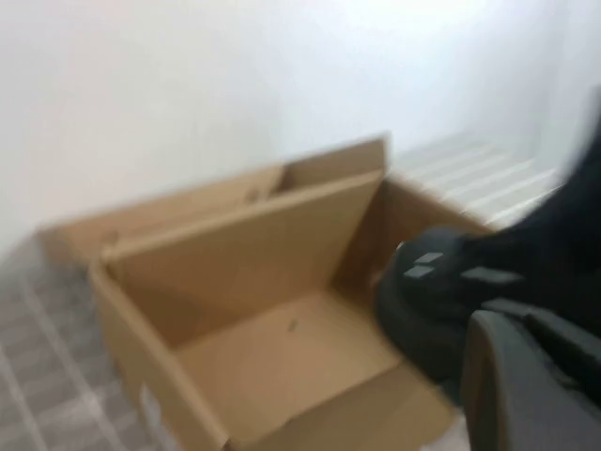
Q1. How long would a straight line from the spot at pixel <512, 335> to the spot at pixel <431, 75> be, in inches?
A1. Roughly 31.8 inches

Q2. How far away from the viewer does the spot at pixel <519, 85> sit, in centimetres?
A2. Roughly 99.0 centimetres

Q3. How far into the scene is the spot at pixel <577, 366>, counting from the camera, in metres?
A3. Roughly 0.086 metres

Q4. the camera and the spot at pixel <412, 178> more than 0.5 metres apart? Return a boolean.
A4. True

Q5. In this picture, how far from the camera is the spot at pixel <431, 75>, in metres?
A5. Roughly 0.846 metres

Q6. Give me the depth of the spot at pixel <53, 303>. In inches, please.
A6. Roughly 23.1 inches

